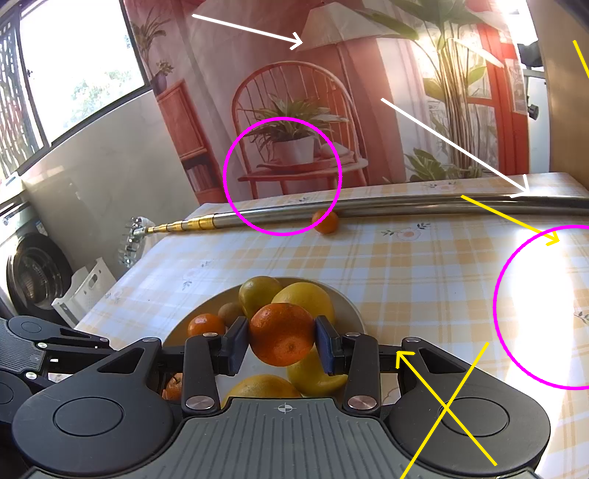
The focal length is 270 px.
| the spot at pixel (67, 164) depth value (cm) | 106.6 |
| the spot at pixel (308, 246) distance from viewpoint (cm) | 38.3 |
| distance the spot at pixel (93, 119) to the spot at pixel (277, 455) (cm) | 160.3 |
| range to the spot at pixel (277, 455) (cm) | 4.0 |
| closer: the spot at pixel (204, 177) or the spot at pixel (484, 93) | spot at pixel (484, 93) |
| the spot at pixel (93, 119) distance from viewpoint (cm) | 106.0 |
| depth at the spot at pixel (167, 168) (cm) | 126.4 |
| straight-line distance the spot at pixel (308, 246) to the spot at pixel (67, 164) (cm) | 143.0 |
